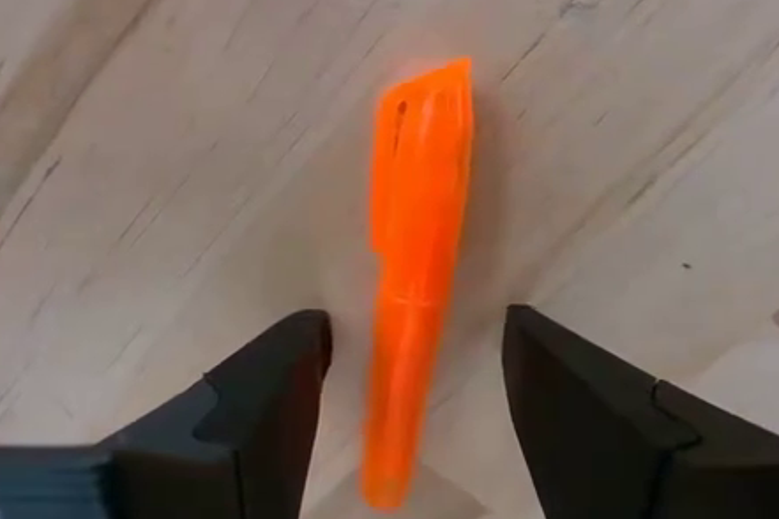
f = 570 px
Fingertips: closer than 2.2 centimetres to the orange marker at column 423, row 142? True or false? False
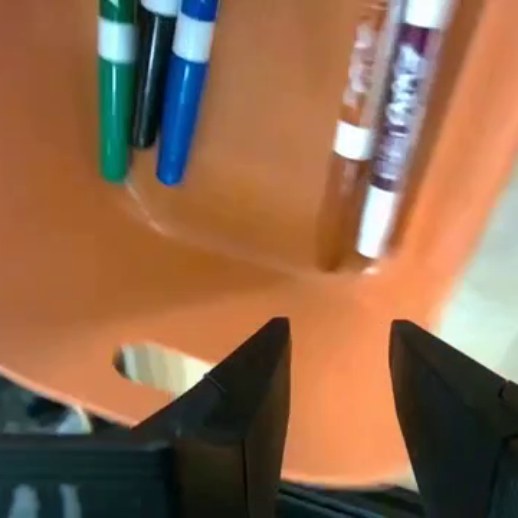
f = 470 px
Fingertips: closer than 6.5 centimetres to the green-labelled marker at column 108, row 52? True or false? False
